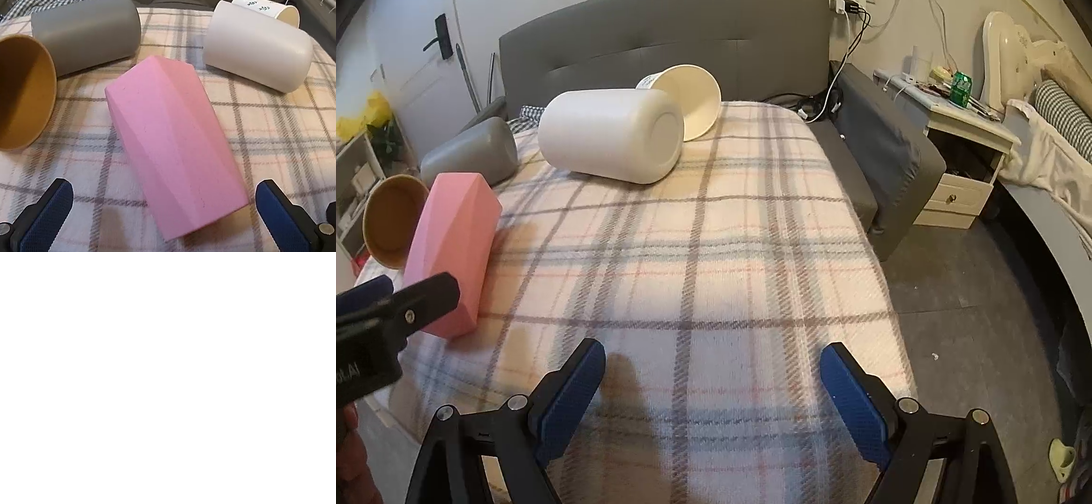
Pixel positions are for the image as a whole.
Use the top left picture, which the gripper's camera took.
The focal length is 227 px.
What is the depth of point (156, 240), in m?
0.125
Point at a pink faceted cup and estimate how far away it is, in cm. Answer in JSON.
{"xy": [173, 141], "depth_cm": 10.9}
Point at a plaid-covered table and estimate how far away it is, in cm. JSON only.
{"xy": [302, 145], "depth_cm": 17.6}
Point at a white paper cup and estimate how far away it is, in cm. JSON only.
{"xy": [268, 9], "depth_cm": 23.0}
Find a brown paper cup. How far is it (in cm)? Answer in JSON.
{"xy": [0, 93], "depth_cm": 19.1}
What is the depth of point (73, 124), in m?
0.180
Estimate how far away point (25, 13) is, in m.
0.650
